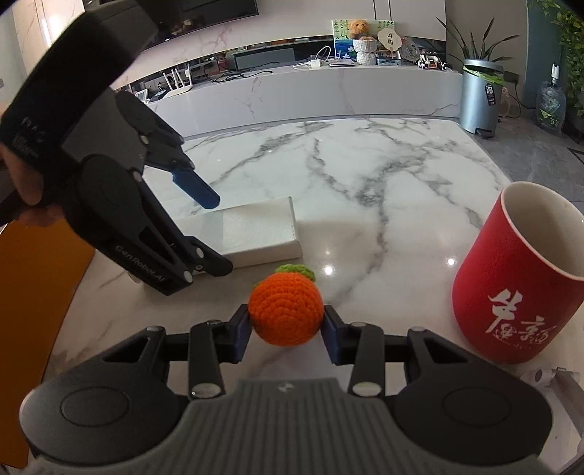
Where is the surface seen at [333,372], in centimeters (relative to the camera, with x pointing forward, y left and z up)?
(15.9, -2.9, -8.0)

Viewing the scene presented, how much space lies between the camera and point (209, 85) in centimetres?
139.1

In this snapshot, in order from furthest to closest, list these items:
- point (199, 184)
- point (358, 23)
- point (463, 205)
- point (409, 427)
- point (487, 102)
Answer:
1. point (358, 23)
2. point (487, 102)
3. point (463, 205)
4. point (199, 184)
5. point (409, 427)

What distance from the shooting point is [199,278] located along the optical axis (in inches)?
8.99

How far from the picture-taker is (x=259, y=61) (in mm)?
1506

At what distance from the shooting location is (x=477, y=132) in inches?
45.70

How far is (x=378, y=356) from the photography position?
0.072m

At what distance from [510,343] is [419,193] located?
0.191m

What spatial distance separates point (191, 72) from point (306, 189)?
5.730 feet

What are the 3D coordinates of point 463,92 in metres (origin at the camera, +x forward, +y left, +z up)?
(1.149, -1.011, 0.884)

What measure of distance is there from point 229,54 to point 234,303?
185.6 cm

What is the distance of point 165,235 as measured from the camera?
14.7 cm

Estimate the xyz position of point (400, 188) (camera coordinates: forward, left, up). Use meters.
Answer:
(0.276, -0.123, 0.063)

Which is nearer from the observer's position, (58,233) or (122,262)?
(122,262)

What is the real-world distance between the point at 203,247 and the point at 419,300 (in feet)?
0.517

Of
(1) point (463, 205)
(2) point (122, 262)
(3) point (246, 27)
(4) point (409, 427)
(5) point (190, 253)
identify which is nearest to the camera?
(4) point (409, 427)

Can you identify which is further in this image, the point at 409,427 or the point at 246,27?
the point at 246,27

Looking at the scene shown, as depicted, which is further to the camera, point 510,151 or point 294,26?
point 294,26

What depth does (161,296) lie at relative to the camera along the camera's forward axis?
22.2 cm

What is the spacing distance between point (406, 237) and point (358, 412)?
0.667 feet

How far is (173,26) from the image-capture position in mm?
1188

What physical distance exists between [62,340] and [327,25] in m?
1.847

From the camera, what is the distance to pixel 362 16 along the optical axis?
1178 millimetres
